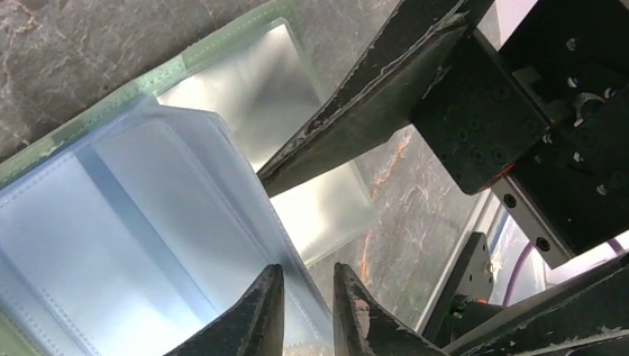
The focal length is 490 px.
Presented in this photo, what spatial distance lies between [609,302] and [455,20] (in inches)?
3.46

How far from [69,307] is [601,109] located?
0.541ft

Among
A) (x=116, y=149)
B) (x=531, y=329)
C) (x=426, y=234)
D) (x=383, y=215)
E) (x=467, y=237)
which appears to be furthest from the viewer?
(x=467, y=237)

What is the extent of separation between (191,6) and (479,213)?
1.138 feet

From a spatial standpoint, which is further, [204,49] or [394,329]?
[204,49]

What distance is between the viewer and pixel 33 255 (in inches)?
5.32

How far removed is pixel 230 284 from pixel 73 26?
3.65 inches

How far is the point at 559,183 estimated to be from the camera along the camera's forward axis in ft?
0.56

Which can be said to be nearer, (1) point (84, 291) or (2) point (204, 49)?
(1) point (84, 291)

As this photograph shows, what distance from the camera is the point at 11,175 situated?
0.434ft

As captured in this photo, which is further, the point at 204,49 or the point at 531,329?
the point at 204,49

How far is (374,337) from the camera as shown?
0.284ft

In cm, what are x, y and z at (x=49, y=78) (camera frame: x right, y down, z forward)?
(-7.6, -2.9, 14.1)

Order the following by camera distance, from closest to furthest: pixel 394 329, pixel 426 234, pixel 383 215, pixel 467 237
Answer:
1. pixel 394 329
2. pixel 383 215
3. pixel 426 234
4. pixel 467 237

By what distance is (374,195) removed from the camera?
0.965 feet

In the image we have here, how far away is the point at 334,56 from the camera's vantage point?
259mm

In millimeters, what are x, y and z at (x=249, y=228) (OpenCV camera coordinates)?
(-20, 15, 146)

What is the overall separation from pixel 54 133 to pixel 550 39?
155mm

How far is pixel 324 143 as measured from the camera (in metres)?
0.16

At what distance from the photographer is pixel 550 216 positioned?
174 mm

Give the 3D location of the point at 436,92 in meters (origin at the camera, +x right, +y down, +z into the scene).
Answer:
(0.045, -0.031, 0.183)

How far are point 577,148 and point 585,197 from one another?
0.087ft

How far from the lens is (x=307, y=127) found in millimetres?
158
